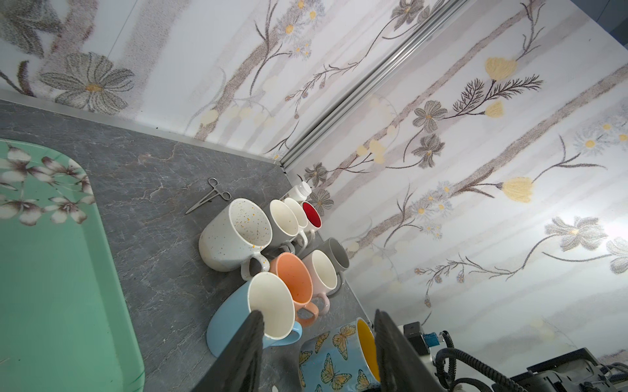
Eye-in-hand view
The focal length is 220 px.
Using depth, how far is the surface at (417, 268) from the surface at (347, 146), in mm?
472 mm
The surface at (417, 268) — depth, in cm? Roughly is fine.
74 cm
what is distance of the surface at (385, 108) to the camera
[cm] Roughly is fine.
78 cm
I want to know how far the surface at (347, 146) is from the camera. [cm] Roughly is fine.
83 cm
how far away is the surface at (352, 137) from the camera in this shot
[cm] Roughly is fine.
82 cm
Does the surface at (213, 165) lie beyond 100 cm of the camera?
No
